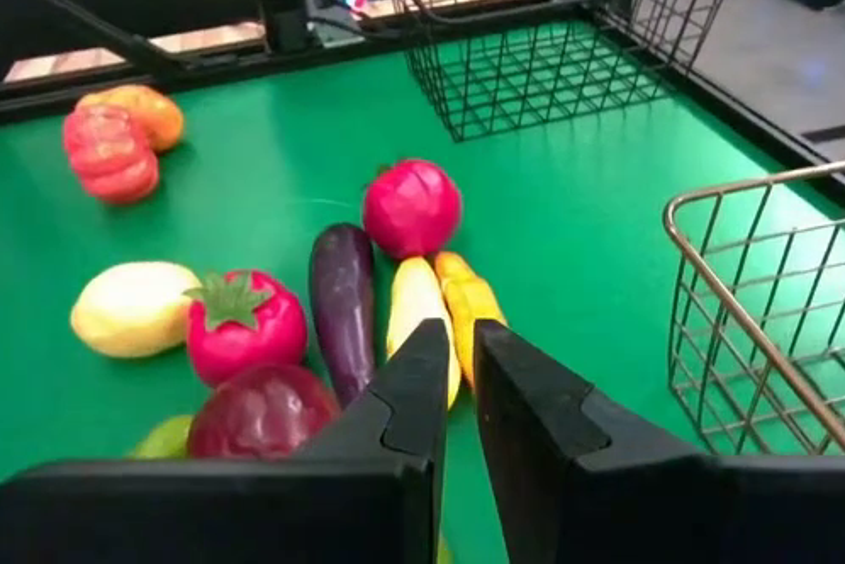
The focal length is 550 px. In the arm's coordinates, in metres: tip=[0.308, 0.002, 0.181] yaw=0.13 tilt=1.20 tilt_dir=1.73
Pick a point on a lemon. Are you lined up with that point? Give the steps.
Lemon: at (128, 315)
Spot straight below the gripper: below the image
Error right in the image: about -0.194 m
Error up in the image: about 0.147 m
Image right, in the arm's axes = (cos(yaw), sin(yaw)) = (cos(0.13), sin(0.13)) = (0.992, 0.130)
Image up, in the arm's axes = (-sin(yaw), cos(yaw)) = (-0.130, 0.992)
Move = error right * image right + error up * image up = -0.194 * (0.992, 0.130) + 0.147 * (-0.130, 0.992) = (-0.212, 0.121) m
Target = tip + move = (0.308, 0.002) + (-0.212, 0.121) = (0.096, 0.123) m
Distance to move = sqrt((-0.212)^2 + 0.121^2) = 0.244 m
Lined up (within 0.02 m)? 0.244 >= 0.02, so no
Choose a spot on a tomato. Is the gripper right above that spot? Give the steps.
Tomato: at (411, 214)
Spot straight below the gripper: below the image
Error right in the image: about -0.027 m
Error up in the image: about 0.217 m
Image right, in the arm's axes = (cos(yaw), sin(yaw)) = (cos(0.13), sin(0.13)) = (0.992, 0.130)
Image up, in the arm's axes = (-sin(yaw), cos(yaw)) = (-0.130, 0.992)
Move = error right * image right + error up * image up = -0.027 * (0.992, 0.130) + 0.217 * (-0.130, 0.992) = (-0.055, 0.212) m
Target = tip + move = (0.308, 0.002) + (-0.055, 0.212) = (0.253, 0.214) m
Distance to move = sqrt((-0.055)^2 + 0.212^2) = 0.219 m
Lined up (within 0.02 m)? 0.219 >= 0.02, so no
